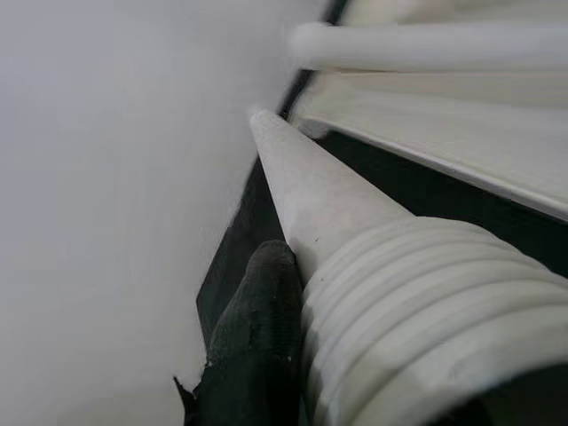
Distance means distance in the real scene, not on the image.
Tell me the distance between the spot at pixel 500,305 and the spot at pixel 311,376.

0.036 m

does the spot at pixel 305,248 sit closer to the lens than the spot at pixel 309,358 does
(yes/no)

no

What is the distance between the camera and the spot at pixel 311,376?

0.067 m

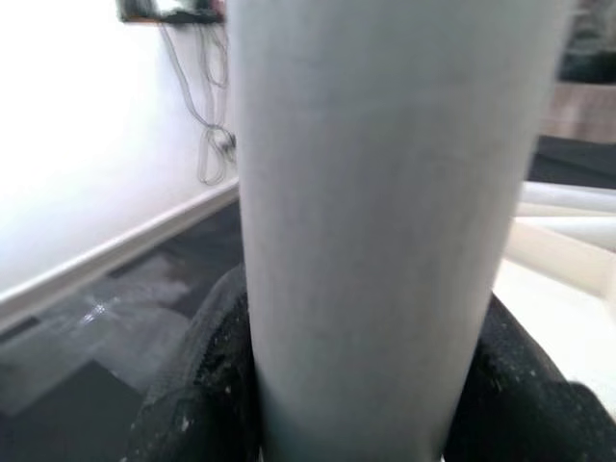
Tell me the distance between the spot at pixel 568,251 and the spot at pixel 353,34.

0.295 m

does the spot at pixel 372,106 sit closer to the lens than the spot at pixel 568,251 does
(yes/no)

yes

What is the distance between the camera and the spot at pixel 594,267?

0.261 m

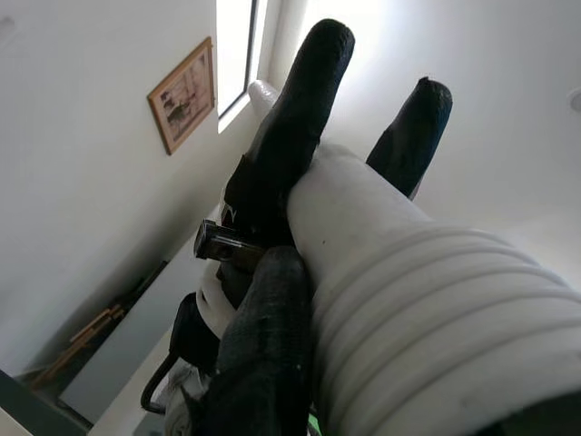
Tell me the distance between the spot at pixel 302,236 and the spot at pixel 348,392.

0.039 m

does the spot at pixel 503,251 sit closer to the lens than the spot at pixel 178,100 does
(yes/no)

yes

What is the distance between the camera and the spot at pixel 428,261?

0.071 m

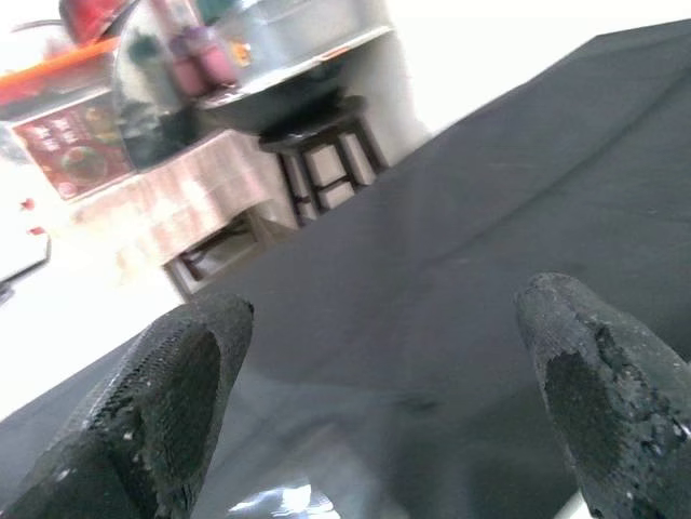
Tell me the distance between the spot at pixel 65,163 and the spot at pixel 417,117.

0.794 m

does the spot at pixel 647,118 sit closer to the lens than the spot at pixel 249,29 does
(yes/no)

yes

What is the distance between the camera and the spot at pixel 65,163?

0.978 m

